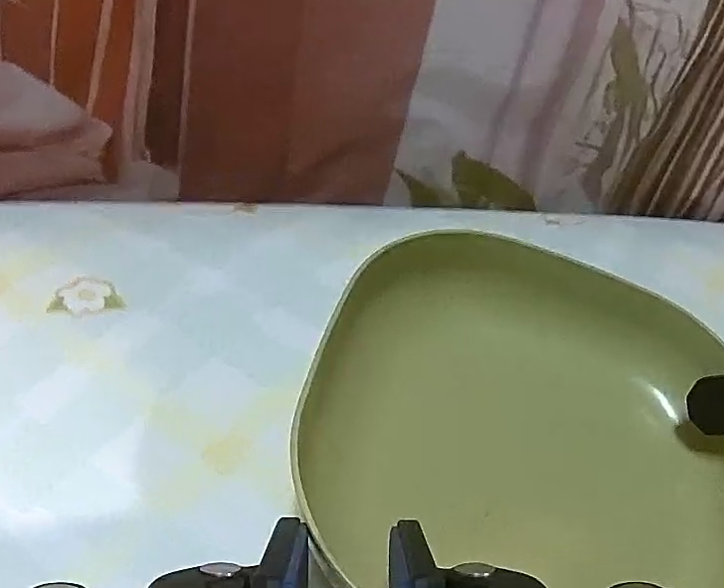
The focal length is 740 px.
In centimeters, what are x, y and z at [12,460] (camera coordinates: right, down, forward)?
(-9.1, 4.2, 17.7)

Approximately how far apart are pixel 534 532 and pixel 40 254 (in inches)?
7.23

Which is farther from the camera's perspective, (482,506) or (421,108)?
(421,108)

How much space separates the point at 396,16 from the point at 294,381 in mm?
176

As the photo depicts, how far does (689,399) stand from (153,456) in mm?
151

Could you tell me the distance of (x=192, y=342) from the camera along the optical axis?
222 mm

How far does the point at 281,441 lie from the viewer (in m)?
0.200

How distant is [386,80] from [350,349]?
180 mm

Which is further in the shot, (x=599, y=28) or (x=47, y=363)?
(x=599, y=28)

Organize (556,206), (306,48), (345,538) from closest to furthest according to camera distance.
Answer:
(345,538), (306,48), (556,206)

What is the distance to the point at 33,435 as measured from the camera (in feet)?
0.604

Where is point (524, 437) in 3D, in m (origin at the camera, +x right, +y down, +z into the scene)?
(0.045, 0.039, 0.201)

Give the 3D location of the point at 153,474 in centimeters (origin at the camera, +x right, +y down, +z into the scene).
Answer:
(-5.3, 4.6, 18.3)

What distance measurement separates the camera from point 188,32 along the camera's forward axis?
0.980 feet

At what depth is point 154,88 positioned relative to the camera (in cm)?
31.5

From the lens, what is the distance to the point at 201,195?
362mm

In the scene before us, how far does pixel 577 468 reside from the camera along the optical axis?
19.8 centimetres

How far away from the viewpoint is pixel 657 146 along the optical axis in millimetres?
383

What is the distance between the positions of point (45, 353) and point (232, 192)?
0.173 m

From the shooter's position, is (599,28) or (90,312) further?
(599,28)

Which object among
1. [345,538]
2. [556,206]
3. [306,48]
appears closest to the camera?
[345,538]

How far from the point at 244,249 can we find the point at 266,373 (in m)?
0.062

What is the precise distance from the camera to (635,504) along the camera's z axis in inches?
7.57
